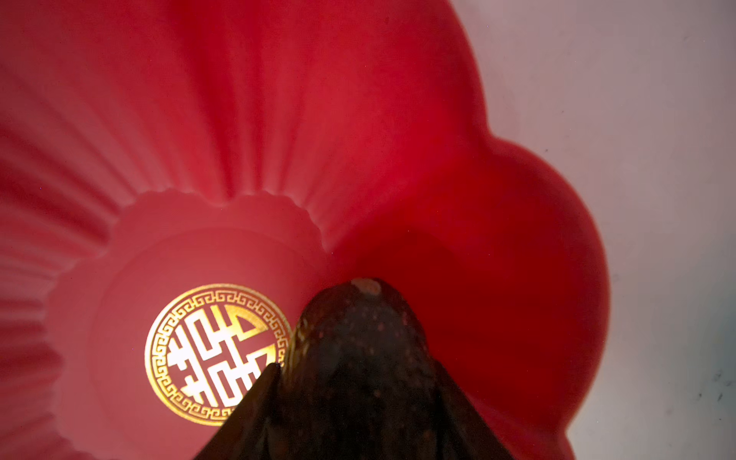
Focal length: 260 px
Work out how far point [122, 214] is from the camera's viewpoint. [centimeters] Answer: Approximately 9.9 cm.
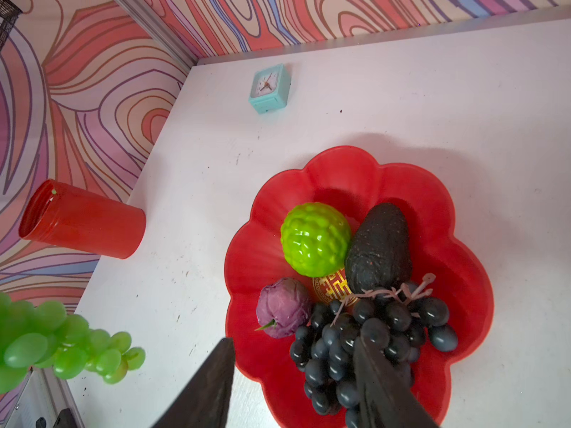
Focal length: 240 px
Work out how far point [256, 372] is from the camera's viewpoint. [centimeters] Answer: Approximately 24.0 cm.
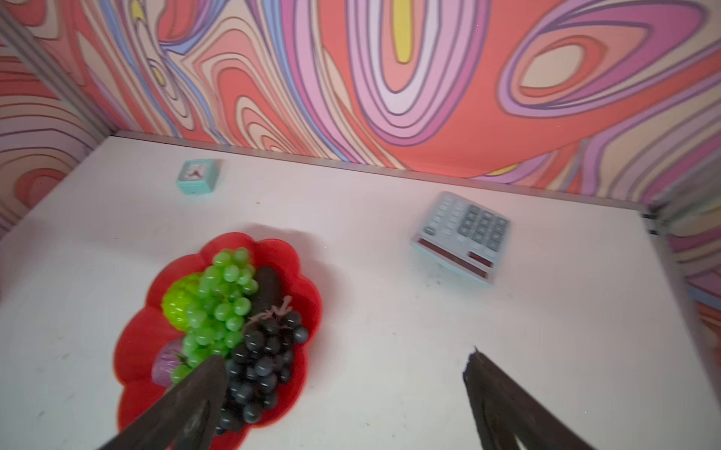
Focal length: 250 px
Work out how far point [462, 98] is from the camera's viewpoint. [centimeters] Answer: Approximately 39.6 cm.
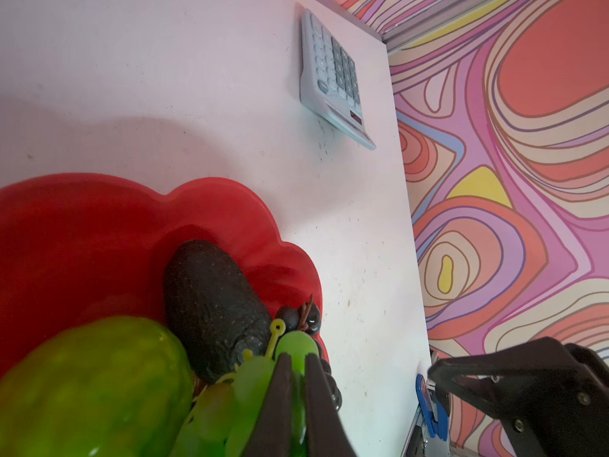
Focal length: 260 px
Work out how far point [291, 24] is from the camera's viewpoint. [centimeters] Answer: Approximately 29.4 cm.
